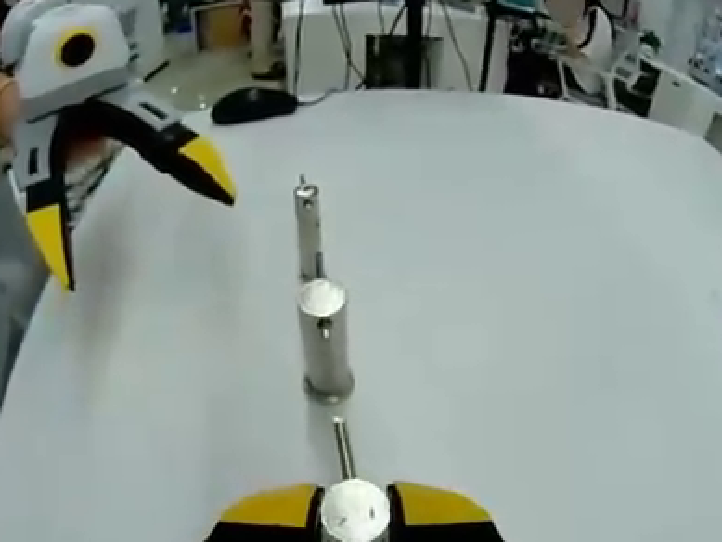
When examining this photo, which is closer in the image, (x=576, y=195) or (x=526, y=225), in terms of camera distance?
(x=526, y=225)

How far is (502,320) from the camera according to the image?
0.227 m

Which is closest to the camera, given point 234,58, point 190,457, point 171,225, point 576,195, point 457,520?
point 457,520

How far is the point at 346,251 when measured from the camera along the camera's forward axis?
27.0 cm

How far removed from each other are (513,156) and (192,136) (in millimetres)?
328

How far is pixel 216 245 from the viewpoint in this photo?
0.274 metres

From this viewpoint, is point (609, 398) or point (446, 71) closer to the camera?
point (609, 398)

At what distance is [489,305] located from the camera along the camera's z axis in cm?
23.6

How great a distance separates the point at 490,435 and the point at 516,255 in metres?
0.145

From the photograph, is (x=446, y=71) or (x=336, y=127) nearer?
(x=336, y=127)

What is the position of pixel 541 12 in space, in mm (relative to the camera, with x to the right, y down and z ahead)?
(840, -1228, 1400)

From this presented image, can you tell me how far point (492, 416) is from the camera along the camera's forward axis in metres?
0.180

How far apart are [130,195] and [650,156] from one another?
0.698m

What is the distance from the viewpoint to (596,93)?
179.9cm

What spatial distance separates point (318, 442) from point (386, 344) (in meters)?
0.068

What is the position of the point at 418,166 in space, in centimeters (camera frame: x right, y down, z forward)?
(5.5, -10.1, 36.6)

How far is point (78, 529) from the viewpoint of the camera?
12.1 cm

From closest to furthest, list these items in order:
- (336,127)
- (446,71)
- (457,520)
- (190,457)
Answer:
(457,520), (190,457), (336,127), (446,71)

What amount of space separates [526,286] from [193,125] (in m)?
0.443

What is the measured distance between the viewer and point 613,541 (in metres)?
0.125

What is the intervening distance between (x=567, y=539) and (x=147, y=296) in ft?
0.926

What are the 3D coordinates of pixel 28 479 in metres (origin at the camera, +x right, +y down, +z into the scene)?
(-0.182, 0.108, 0.133)

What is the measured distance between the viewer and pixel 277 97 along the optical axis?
0.462 m
